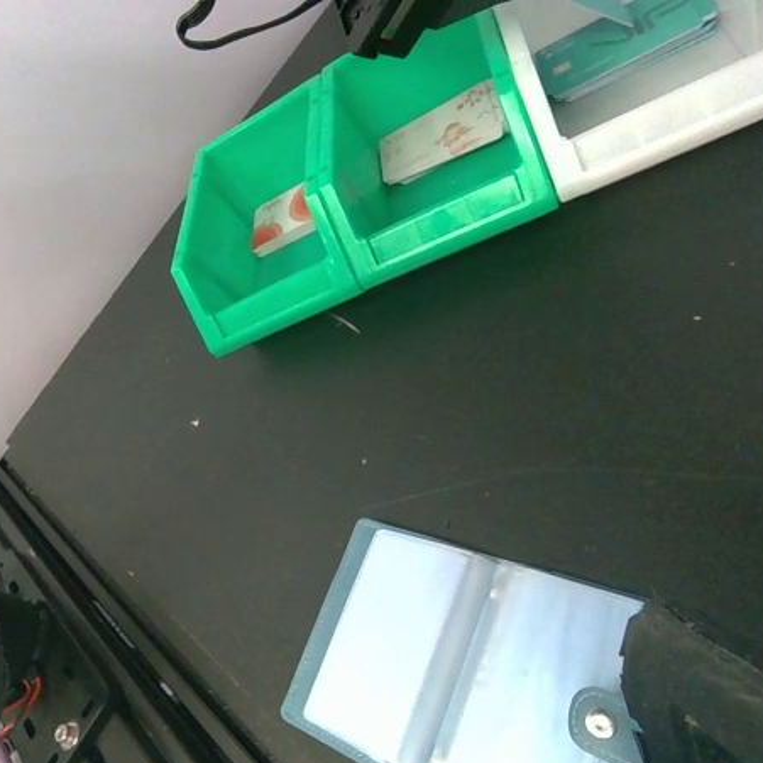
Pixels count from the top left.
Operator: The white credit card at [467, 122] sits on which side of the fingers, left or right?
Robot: Should be right.
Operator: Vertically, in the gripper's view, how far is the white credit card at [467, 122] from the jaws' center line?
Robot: 50 mm up relative to the gripper axis.
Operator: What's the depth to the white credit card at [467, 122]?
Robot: About 457 mm from the camera.
